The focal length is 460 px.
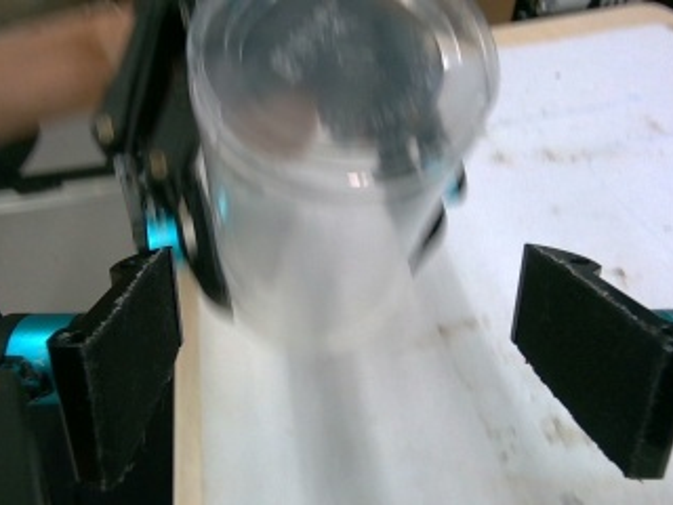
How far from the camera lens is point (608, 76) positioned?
1.477ft

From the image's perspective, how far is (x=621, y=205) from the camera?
0.333 metres

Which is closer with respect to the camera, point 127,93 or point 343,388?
point 127,93

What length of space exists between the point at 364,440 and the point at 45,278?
1182mm

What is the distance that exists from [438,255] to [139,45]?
219mm

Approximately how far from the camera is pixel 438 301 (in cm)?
28.2

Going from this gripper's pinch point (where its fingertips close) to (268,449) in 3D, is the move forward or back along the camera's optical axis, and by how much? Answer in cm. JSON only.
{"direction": "forward", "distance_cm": 11.2}

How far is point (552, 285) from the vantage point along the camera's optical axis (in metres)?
0.098

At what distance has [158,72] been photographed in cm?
15.0

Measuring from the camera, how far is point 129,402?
77 millimetres

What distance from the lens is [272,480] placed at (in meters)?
0.215

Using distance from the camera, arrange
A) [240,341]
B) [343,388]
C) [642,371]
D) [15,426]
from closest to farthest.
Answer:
[15,426], [642,371], [343,388], [240,341]

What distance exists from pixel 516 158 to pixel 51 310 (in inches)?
43.37

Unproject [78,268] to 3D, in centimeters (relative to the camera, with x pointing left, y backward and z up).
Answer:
(67.5, -114.0, -4.1)

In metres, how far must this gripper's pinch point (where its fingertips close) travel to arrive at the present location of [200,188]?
0.054

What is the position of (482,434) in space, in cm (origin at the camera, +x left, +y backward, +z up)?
(-7.0, -22.8, -8.9)

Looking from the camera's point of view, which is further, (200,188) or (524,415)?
(524,415)

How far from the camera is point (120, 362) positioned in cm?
7.5

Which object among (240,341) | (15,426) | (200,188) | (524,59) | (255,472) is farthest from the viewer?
(524,59)

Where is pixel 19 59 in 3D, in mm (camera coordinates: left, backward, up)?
(204, -276, 124)

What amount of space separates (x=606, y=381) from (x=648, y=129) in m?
0.388

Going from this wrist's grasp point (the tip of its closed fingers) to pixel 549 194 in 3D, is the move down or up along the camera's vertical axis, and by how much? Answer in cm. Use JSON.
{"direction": "up", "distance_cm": 4.8}

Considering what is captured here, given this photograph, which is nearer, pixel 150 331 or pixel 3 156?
pixel 150 331

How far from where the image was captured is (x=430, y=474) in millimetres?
216

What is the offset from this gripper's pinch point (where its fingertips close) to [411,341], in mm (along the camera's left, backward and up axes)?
(-42, -151, -44)

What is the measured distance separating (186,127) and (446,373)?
0.602ft

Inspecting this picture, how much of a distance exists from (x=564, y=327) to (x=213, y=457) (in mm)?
187
